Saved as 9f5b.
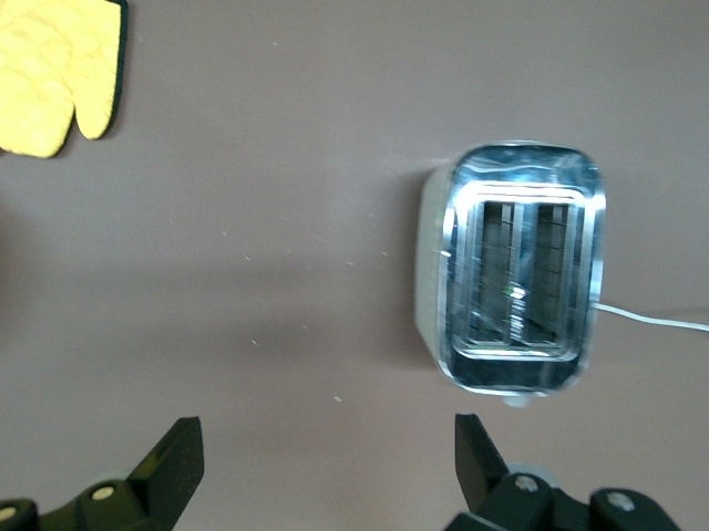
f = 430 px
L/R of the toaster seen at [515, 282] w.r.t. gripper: Right
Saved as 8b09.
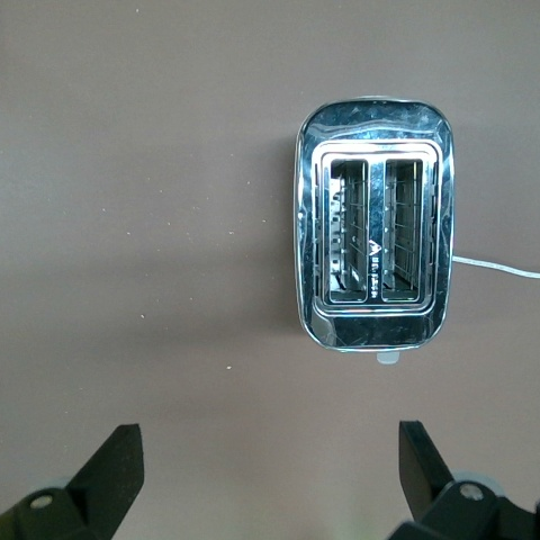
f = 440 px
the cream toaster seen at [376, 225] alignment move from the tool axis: Right 8.7 cm and up 7.4 cm
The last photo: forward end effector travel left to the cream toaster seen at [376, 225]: 26.4 cm
